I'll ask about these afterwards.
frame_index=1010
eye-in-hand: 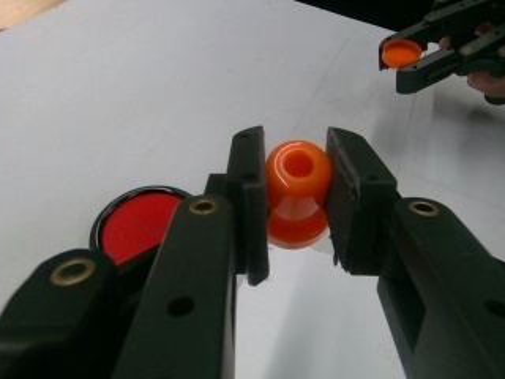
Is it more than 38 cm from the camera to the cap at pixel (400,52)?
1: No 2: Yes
1
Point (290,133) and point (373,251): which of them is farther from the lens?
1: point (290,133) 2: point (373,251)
1
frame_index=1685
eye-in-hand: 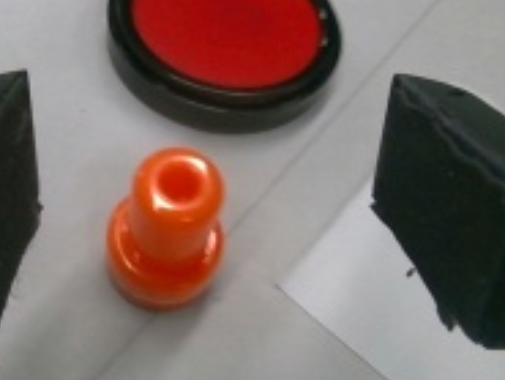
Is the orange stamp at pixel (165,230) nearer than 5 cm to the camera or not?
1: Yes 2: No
2
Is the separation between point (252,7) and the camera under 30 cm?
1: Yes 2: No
1
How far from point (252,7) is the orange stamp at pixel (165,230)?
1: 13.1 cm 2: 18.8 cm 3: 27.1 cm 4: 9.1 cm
4
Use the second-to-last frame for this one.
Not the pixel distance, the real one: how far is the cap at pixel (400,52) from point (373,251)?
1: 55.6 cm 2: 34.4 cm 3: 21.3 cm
3
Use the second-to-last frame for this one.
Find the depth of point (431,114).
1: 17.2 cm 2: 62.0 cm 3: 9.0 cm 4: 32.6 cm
4
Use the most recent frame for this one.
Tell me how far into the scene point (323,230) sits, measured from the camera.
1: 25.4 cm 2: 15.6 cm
2
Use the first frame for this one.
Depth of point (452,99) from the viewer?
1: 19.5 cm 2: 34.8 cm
2
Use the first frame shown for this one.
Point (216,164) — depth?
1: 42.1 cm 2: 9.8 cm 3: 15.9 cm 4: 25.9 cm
4
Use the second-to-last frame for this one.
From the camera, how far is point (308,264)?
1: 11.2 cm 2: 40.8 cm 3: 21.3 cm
3
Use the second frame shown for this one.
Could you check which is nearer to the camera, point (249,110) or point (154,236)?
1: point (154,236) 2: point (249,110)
1
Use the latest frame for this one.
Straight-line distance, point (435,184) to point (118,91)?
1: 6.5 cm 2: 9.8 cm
2
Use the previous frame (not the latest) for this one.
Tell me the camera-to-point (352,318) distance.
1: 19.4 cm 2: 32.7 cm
1
